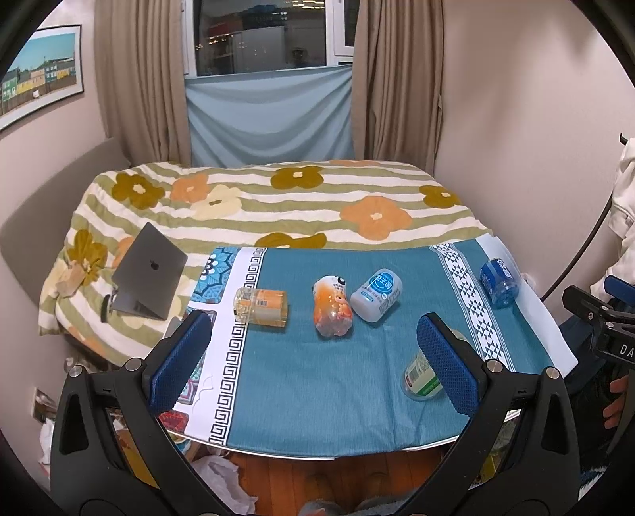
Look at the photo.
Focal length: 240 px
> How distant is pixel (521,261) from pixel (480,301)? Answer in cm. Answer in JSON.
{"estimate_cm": 65.9}
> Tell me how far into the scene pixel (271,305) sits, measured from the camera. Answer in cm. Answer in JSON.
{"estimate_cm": 35.3}
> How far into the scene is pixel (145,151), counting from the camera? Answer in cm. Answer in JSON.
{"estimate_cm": 122.6}
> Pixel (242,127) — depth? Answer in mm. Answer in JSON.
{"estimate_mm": 1419}
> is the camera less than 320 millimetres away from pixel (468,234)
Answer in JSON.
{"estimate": false}
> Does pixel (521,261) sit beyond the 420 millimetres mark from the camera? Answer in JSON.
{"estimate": true}
